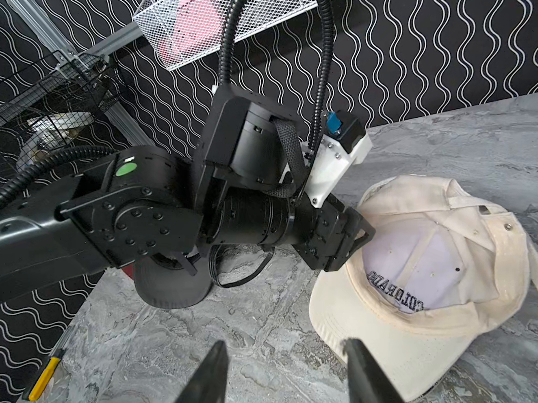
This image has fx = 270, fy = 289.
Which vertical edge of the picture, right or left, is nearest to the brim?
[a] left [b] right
b
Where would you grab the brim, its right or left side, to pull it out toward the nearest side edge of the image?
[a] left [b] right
b
